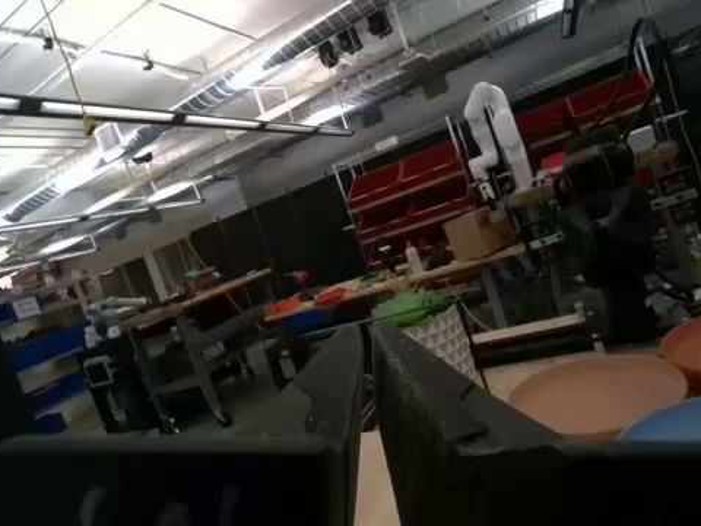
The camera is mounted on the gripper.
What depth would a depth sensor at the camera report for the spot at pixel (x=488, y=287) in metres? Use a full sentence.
The spot at pixel (x=488, y=287) is at a depth of 2.93 m.
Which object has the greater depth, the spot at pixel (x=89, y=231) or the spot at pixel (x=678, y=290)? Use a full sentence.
Ranking the spot at pixel (x=89, y=231) and the spot at pixel (x=678, y=290) by depth, the farther comes out as the spot at pixel (x=89, y=231).
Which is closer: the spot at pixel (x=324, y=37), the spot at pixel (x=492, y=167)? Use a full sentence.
Depth-wise, of the spot at pixel (x=324, y=37) and the spot at pixel (x=492, y=167), the nearer is the spot at pixel (x=492, y=167).
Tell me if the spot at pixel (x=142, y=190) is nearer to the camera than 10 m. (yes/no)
Yes
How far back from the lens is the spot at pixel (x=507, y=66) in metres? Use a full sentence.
The spot at pixel (x=507, y=66) is at a depth of 4.52 m.
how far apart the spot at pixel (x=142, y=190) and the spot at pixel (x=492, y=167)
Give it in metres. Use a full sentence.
distance from the spot at pixel (x=142, y=190) to the spot at pixel (x=492, y=167) is roughly 4.00 m
